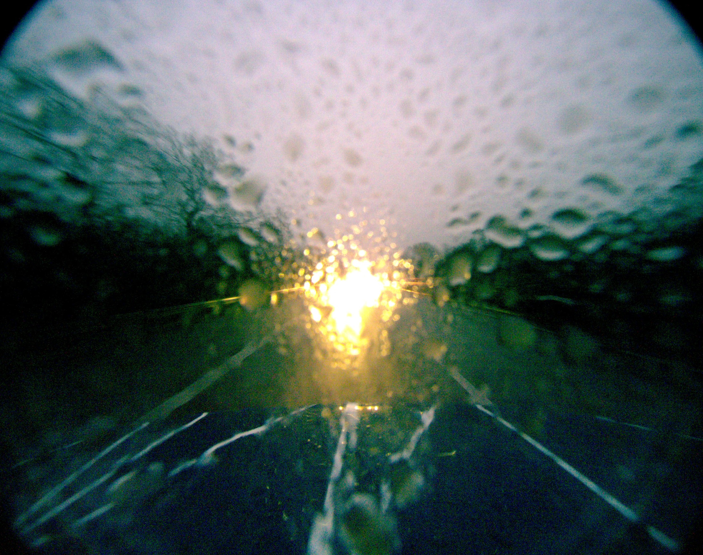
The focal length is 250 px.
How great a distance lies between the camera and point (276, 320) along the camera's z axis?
10382mm

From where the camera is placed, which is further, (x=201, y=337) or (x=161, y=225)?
(x=161, y=225)

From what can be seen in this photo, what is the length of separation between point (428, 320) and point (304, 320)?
4.80 meters

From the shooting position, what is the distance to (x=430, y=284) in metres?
22.2

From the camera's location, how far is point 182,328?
363 inches

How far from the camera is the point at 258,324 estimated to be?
963 cm

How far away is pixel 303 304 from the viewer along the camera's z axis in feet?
55.2

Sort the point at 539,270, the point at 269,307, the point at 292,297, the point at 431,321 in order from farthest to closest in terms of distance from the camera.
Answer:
the point at 539,270 > the point at 292,297 > the point at 269,307 > the point at 431,321

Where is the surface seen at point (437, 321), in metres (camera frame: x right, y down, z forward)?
(3.06, 1.50, 8.94)

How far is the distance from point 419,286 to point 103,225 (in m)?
31.3

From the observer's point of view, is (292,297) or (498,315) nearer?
(498,315)

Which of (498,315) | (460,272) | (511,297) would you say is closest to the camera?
(498,315)

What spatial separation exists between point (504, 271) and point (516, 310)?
57.3 metres

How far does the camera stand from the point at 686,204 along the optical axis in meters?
35.1

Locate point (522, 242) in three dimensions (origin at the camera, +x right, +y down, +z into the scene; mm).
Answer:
(32910, -7297, 47835)

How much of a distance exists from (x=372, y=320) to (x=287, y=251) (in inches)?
2626

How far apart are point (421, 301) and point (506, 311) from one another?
6.67 m

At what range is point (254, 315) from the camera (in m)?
12.2

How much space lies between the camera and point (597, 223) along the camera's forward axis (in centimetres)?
5805

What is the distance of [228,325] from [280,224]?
69733 mm

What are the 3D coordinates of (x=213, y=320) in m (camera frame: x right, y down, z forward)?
(-6.19, 1.78, 10.95)

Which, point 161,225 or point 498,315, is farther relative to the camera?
point 161,225

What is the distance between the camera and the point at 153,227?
2385cm
